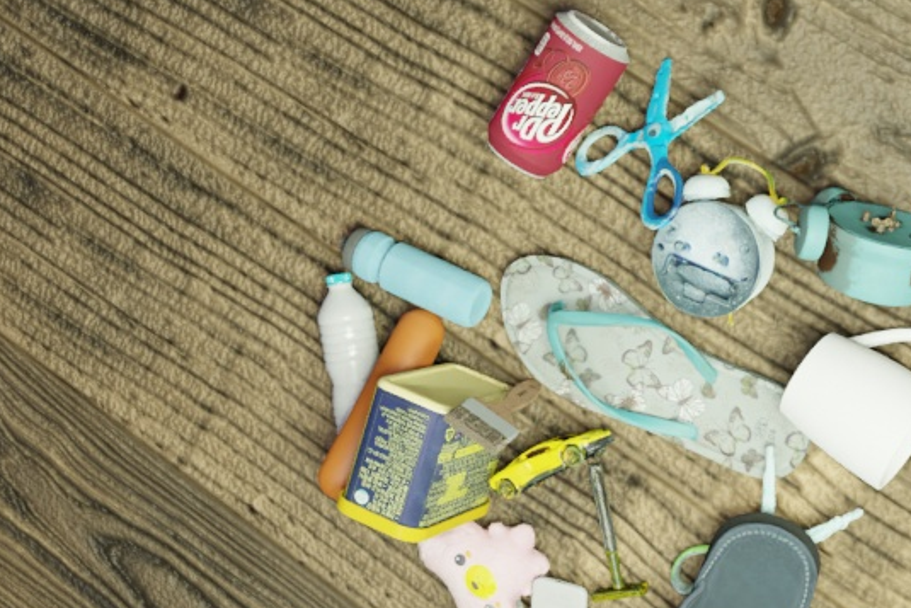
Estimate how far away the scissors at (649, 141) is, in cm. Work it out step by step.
Edge pixels: (670, 58), (580, 174)
Actual size across the line of sight ~ 10.6 cm
Size in pixels = sqrt((670 - 580)**2 + (174 - 58)**2) = 147 px
Focal length ~ 1560 px
Distance from the camera = focal length * actual size / size in pixels = 1560 * 10.6 / 147 = 112.5 cm
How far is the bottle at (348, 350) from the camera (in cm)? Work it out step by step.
Edge pixels: (326, 276), (348, 416)
Actual size across the line of sight ~ 11.4 cm
Size in pixels = sqrt((348 - 326)**2 + (416 - 276)**2) = 142 px
Distance from the camera = focal length * actual size / size in pixels = 1560 * 11.4 / 142 = 125.2 cm
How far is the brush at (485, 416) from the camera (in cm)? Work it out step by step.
Edge pixels: (531, 380), (489, 452)
Actual size across the line of sight ~ 6.1 cm
Size in pixels = sqrt((531 - 489)**2 + (452 - 380)**2) = 83 px
Distance from the camera = focal length * actual size / size in pixels = 1560 * 6.1 / 83 = 114.7 cm
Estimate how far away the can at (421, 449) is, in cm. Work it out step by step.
Edge pixels: (457, 363), (401, 540)
Actual size across the line of sight ~ 14.0 cm
Size in pixels = sqrt((457 - 401)**2 + (540 - 363)**2) = 186 px
Distance from the camera = focal length * actual size / size in pixels = 1560 * 14.0 / 186 = 117.4 cm
